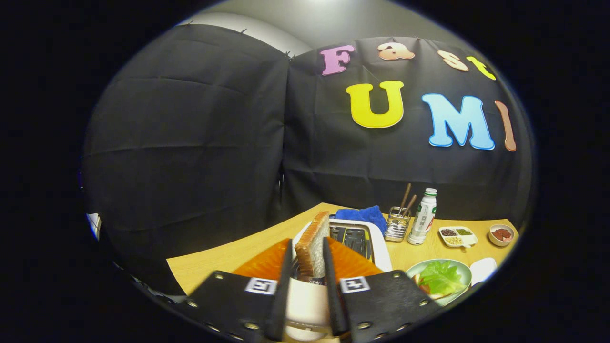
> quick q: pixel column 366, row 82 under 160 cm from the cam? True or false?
true
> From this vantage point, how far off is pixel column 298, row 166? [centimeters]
approx. 99.9 cm
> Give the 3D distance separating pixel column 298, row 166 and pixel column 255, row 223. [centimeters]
approx. 50.6 cm
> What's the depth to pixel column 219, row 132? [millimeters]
approx. 674 mm
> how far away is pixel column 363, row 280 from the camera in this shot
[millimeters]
approx. 62 mm
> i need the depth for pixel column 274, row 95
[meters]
approx. 0.924 m
